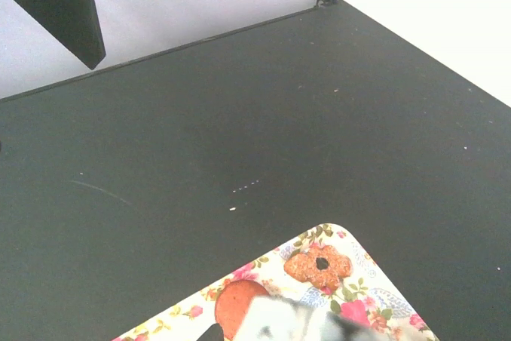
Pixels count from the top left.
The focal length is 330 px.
Is the gripper opening of 0.02 meters wide enough to fit around the orange cookie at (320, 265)?
No.
As the camera sees it, how much left or right, up or down, and forward or back does the orange cookie at (320, 265) need to travel to get to the flowered tray at (366, 299)?
Right 0.037 meters / down 0.027 meters / back 0.006 meters.
